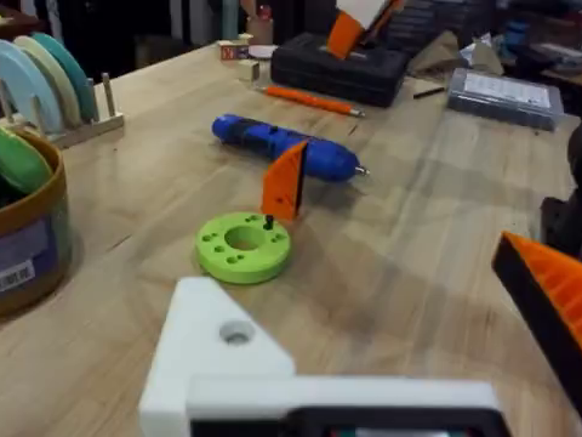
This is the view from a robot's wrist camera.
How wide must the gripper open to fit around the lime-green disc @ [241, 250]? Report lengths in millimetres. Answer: about 86mm
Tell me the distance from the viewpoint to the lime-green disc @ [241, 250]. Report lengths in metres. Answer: about 0.43m
